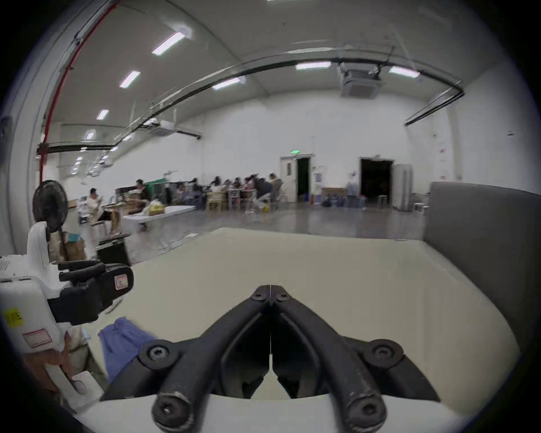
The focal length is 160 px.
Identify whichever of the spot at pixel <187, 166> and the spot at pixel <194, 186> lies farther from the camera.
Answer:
The spot at pixel <187, 166>.
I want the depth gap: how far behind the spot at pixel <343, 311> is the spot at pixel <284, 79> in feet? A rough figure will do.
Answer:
15ft.
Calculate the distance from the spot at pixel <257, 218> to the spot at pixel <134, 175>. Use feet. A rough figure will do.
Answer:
35ft.
